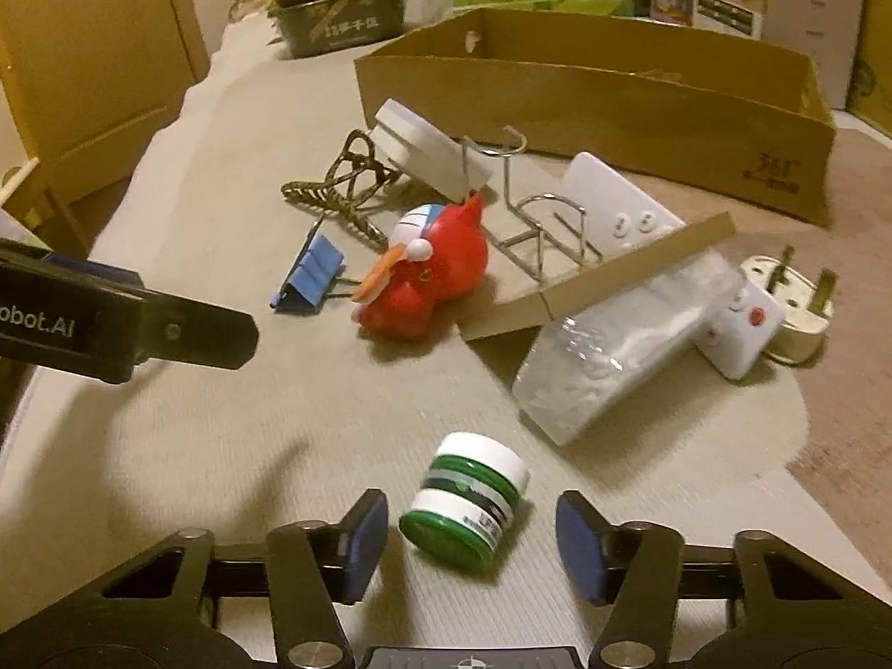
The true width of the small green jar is 0.029m.
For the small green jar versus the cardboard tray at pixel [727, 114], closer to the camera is the small green jar.
